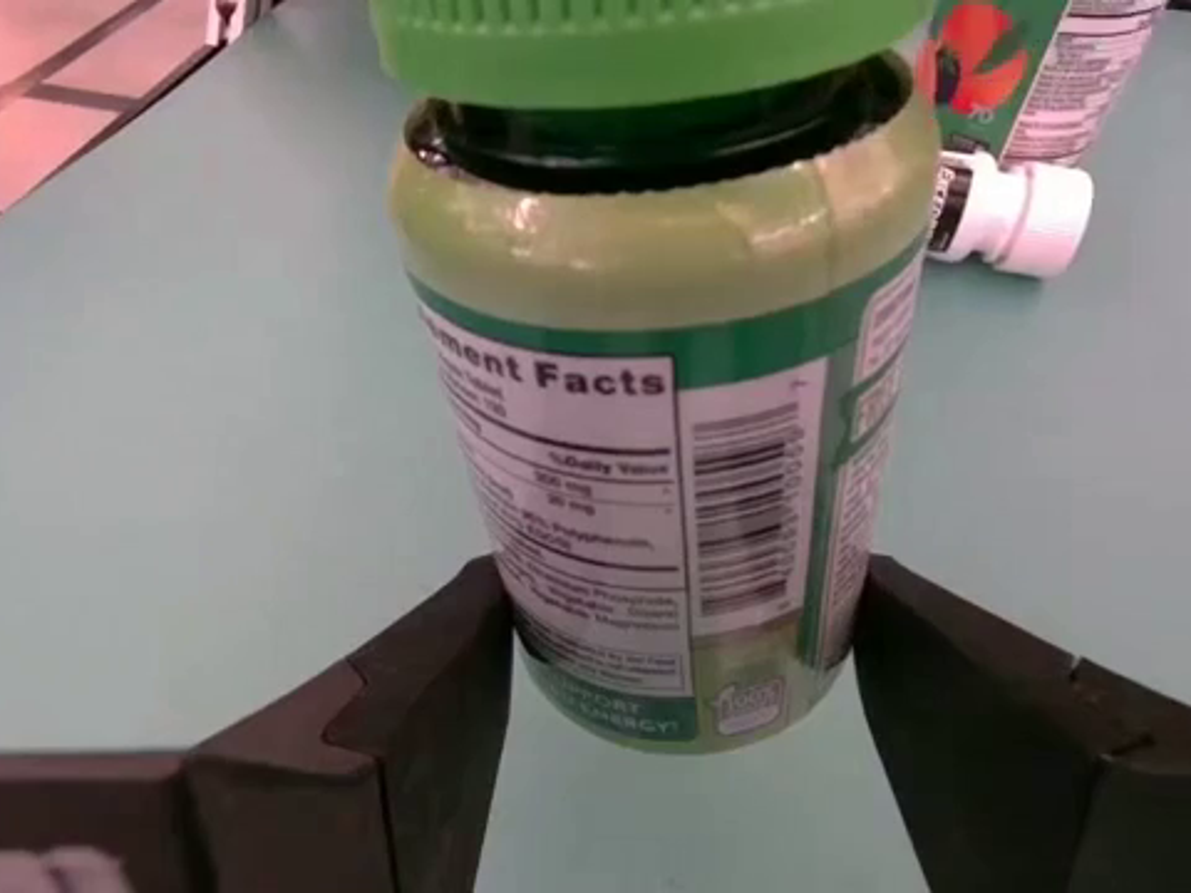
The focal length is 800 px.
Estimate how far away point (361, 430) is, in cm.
21.8
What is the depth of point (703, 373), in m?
0.063
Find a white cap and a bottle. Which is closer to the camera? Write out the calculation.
White cap: pixel (1050, 226), depth ~ 23.7 cm
Bottle: pixel (663, 169), depth ~ 5.8 cm
Depths: 5.8 < 23.7
Closer: bottle
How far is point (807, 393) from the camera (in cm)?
6.6
